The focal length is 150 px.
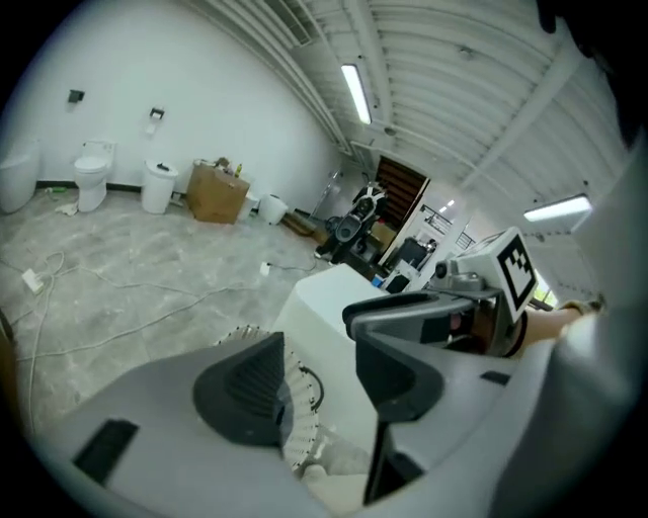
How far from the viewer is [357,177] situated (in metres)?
4.856

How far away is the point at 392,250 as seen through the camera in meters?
3.232

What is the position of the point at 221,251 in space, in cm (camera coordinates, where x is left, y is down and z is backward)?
(100.5, -6.7, -137.9)

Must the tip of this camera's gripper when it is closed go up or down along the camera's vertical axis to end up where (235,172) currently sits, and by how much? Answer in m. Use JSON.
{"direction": "up", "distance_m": 1.328}

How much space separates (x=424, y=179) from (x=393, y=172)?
0.786 m

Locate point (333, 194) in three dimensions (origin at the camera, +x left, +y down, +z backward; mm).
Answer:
(-446, -2231, -5109)

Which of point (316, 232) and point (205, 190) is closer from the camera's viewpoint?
point (205, 190)

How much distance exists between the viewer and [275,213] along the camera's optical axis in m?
2.968

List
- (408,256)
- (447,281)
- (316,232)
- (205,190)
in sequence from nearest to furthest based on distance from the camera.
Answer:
1. (447,281)
2. (205,190)
3. (408,256)
4. (316,232)

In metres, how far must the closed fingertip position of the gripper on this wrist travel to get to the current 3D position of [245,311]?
1.066

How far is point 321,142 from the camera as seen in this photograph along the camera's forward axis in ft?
10.567

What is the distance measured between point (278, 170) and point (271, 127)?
2.889 feet

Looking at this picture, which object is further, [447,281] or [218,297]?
[218,297]

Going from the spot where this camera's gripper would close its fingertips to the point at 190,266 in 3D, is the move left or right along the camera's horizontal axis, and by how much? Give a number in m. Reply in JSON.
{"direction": "left", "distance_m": 1.032}

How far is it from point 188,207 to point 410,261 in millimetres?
3933

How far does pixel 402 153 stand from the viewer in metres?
2.639

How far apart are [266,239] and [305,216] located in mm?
2592

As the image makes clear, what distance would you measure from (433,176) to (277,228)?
3382mm

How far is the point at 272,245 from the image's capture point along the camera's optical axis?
218.5cm

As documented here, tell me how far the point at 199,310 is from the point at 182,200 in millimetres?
1982

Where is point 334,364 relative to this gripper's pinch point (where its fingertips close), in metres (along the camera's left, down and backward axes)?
(-0.042, 0.335, -0.376)

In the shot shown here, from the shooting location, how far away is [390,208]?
4.326m

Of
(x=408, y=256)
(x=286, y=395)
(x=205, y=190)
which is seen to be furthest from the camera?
(x=408, y=256)

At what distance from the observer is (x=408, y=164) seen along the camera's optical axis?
8.838ft

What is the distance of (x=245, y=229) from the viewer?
6.997 feet

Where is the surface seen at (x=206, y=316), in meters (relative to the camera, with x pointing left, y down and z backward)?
(0.694, 0.353, -0.761)

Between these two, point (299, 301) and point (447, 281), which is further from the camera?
point (299, 301)
